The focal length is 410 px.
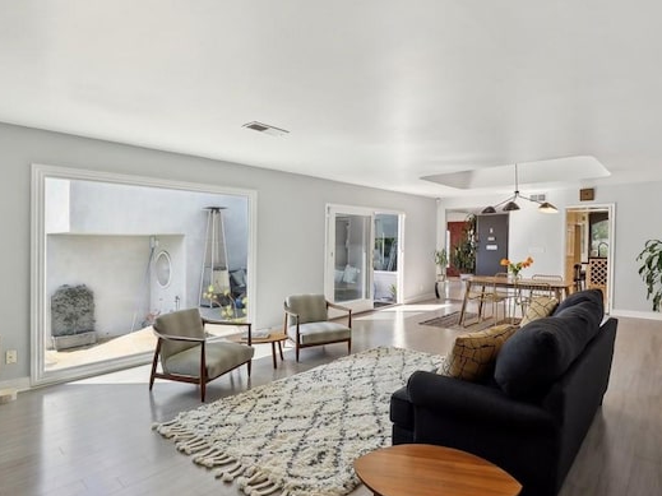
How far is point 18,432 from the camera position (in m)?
3.09

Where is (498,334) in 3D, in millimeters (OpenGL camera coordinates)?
(1009, -522, -2435)

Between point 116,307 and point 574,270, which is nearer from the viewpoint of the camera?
point 116,307

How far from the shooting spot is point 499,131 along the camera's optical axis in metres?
3.83

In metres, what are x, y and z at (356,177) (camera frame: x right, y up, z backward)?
(0.43, 1.15, -6.77)

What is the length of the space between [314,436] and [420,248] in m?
6.99

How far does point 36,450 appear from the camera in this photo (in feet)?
9.29

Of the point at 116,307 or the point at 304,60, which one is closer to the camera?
the point at 304,60

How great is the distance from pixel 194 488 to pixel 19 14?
2.55m

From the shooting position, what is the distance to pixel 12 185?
386 centimetres

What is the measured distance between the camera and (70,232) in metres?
5.52

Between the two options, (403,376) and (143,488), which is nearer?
(143,488)

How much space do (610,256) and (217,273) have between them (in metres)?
7.01

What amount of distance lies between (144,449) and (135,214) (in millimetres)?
4162

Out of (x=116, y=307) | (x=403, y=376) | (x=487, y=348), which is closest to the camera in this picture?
(x=487, y=348)

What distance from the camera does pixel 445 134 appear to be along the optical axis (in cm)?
397

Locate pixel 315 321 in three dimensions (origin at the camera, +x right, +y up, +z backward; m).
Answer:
(-0.19, -0.95, -5.31)

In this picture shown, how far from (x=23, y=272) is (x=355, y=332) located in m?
4.04

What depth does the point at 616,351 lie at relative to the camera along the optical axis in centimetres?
499

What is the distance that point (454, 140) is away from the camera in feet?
13.8

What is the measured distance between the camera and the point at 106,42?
2241 mm

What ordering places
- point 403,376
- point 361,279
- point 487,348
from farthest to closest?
point 361,279
point 403,376
point 487,348

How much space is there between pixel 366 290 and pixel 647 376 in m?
4.79
